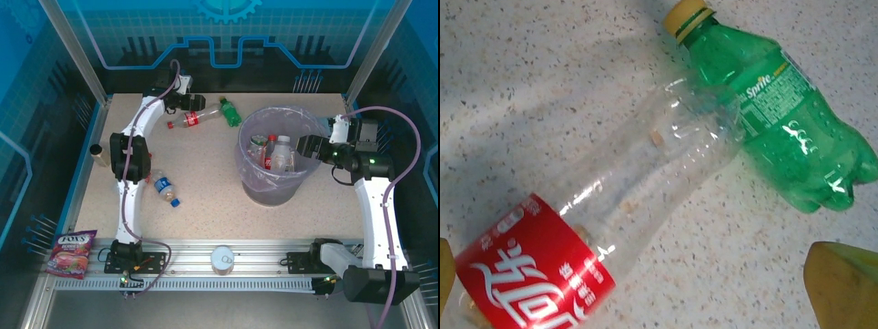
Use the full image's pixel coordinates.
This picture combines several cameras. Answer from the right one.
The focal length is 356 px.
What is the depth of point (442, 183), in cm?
19.4
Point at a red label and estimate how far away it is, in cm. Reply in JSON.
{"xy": [536, 275], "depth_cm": 14.0}
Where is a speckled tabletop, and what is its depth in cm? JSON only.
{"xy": [468, 76], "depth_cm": 21.4}
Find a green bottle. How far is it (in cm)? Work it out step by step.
Location: (778, 126)
Endpoints: (675, 5), (853, 201)
Apparent span = √((853 - 675)² + (201 - 5)²) = 265 px
Actual span ≈ 16.1 cm
Distance from the camera = focal length × actual span / apparent span = 356 × 16.1 / 265 = 21.6 cm
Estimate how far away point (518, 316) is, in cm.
13.4
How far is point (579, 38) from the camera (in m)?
0.241
